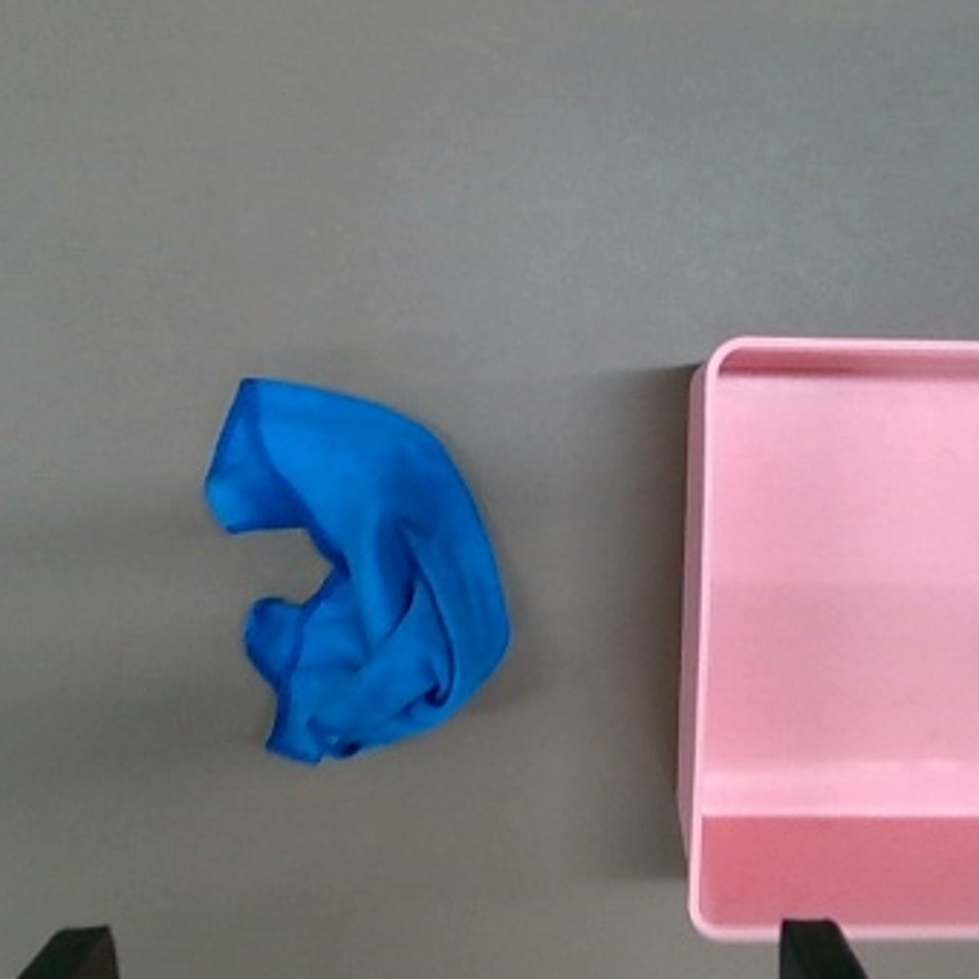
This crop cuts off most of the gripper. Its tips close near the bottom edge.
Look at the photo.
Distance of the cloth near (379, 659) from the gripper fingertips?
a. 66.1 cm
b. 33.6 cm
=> b
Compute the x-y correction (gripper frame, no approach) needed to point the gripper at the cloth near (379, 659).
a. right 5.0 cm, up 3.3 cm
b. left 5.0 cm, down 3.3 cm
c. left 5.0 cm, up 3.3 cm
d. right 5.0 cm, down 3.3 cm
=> b
